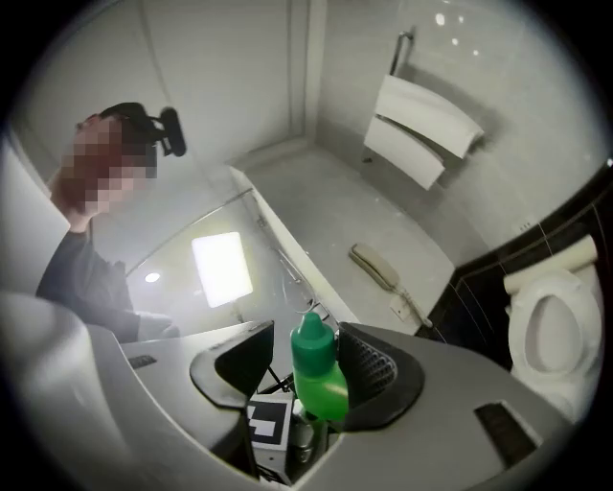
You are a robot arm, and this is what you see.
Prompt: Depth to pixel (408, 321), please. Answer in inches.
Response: 18.2 inches.

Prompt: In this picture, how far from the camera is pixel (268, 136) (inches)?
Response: 30.8 inches.

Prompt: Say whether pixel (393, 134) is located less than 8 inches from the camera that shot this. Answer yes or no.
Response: No.

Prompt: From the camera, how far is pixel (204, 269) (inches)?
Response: 28.5 inches.

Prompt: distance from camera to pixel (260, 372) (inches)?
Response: 2.8 inches.

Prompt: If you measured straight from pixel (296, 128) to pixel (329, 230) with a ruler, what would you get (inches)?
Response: 31.3 inches.

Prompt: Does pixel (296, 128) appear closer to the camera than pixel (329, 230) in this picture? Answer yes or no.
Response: No.

